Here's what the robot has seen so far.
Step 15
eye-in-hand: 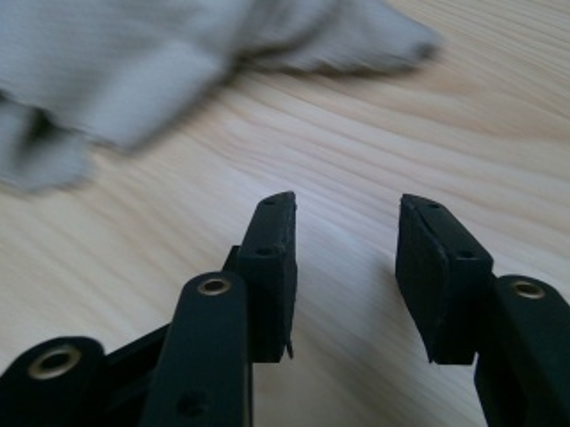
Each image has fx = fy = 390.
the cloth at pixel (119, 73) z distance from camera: 15 cm
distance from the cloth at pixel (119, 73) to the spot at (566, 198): 16 cm
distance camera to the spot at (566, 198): 12 cm
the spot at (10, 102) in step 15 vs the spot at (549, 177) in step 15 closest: The spot at (549, 177) in step 15
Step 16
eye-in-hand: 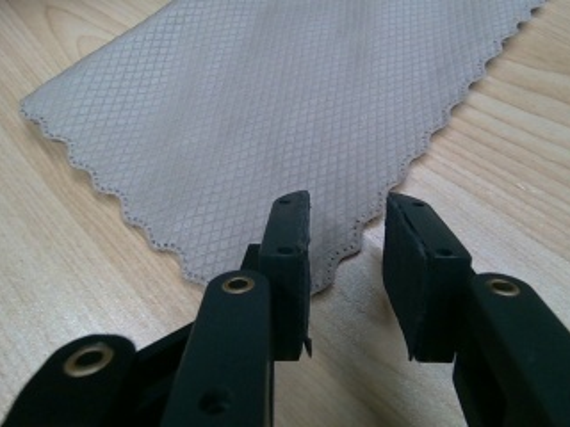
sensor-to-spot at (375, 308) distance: 10 cm
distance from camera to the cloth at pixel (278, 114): 14 cm
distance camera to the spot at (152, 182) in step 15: 13 cm
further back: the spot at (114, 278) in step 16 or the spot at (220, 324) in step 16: The spot at (114, 278) in step 16
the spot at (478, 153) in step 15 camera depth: 13 cm
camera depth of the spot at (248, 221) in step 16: 11 cm
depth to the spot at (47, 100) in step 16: 15 cm
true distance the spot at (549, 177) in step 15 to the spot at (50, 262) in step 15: 16 cm
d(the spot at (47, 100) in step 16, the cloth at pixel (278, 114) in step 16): 9 cm
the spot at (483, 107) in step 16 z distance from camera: 13 cm
